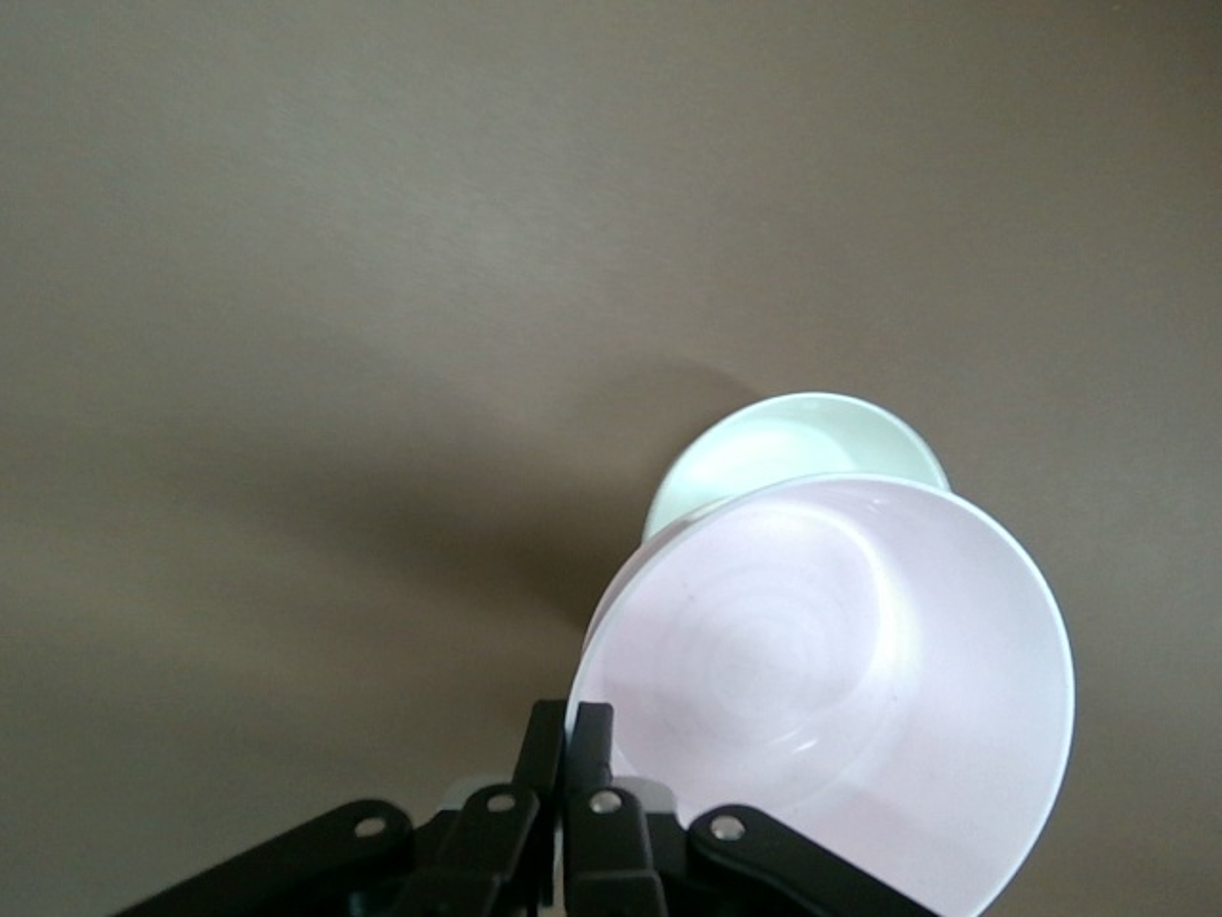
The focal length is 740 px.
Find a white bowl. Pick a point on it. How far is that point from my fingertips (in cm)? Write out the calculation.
Where the fingertips would meet: pixel (570, 746), depth ≈ 16.4 cm
White bowl: pixel (837, 654), depth ≈ 20.3 cm
Ahead = object depth - fingertip depth = 20.3 - 16.4 = 3.9 cm
Right of the fingertips ≈ 7.1 cm
Down from the fingertips ≈ -1.1 cm
Total distance = √(ahead² + right² + down²) = √(3.9² + 7.1² + (-1.1)²) = 8.2 cm
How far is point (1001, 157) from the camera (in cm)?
30.2
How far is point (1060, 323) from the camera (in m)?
0.318
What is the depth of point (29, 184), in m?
0.249
